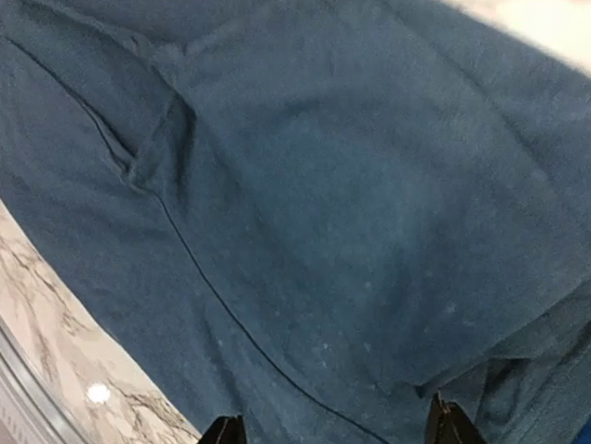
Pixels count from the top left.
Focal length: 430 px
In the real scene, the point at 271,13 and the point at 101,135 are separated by 13.7 centimeters, point to point.
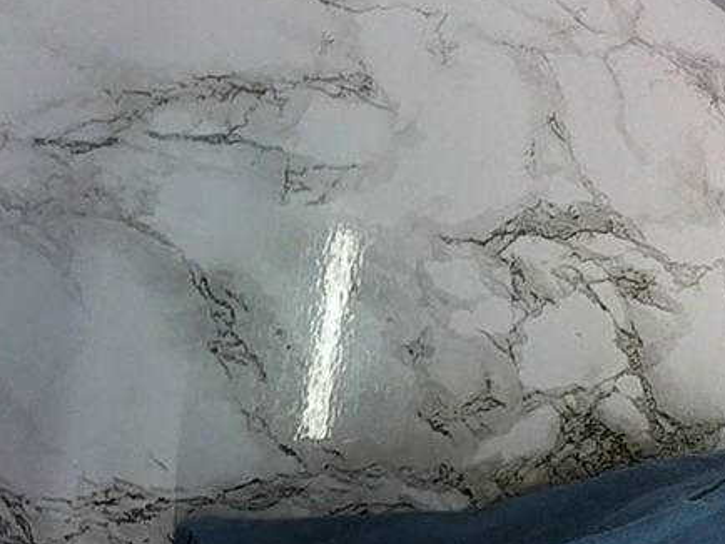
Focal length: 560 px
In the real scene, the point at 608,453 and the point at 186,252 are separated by 18.9 centimeters, point to point.
